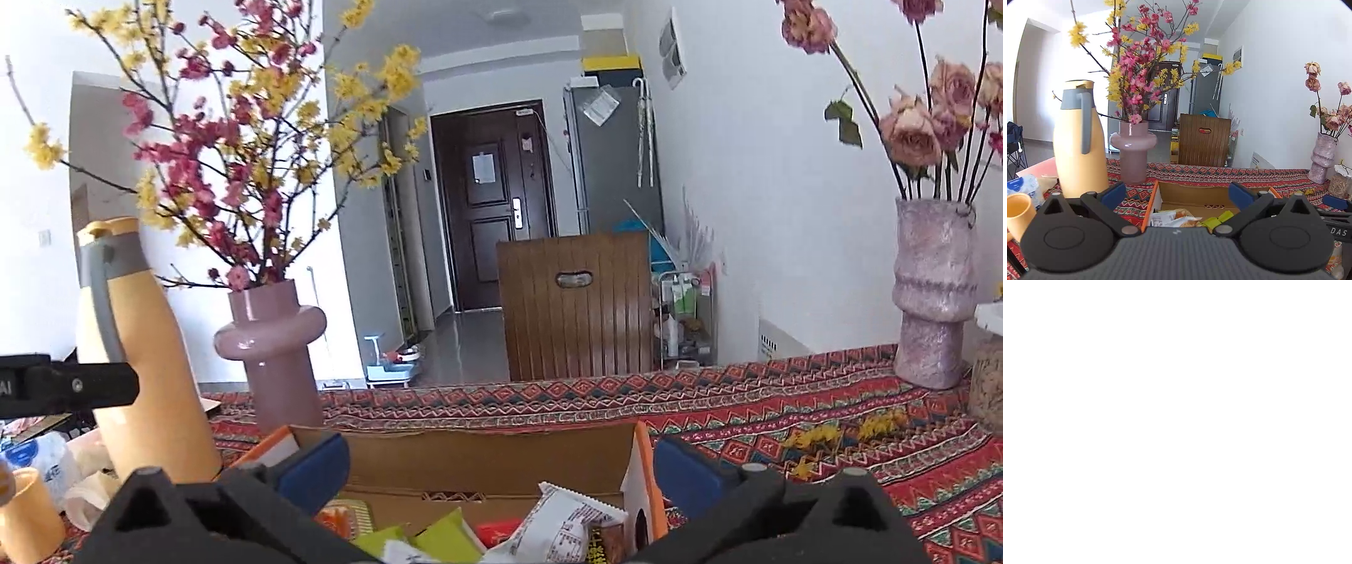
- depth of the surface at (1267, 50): 1.2 meters
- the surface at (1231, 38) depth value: 2.3 meters
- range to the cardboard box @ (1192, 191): 0.4 meters
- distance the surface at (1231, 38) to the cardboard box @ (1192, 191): 2.9 meters
